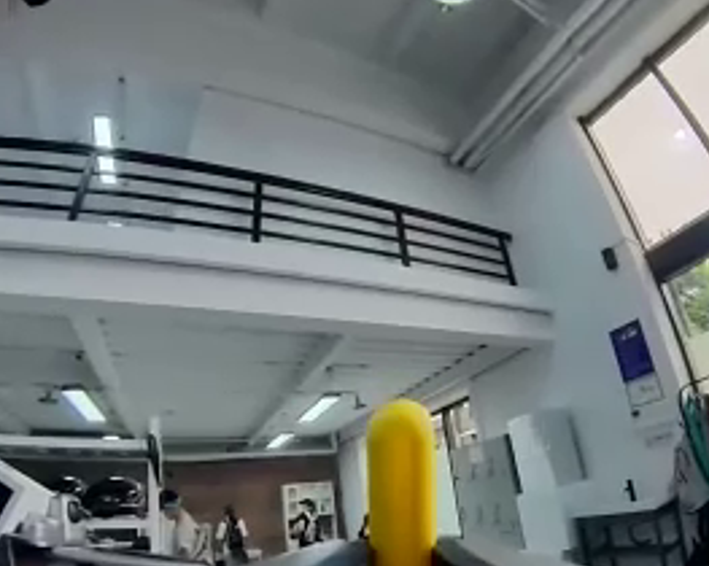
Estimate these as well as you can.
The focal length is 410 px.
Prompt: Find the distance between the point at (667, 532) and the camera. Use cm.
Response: Estimated at 200.8 cm.

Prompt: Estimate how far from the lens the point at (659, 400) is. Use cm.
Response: It's roughly 240.9 cm from the lens.

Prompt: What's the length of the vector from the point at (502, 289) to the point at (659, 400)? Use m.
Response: Best guess: 1.582 m.

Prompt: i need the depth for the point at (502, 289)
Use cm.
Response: The camera is 343.0 cm from the point at (502, 289).

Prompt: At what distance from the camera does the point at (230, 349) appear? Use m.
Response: About 3.538 m from the camera.

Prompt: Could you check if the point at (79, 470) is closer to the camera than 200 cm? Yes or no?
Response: no

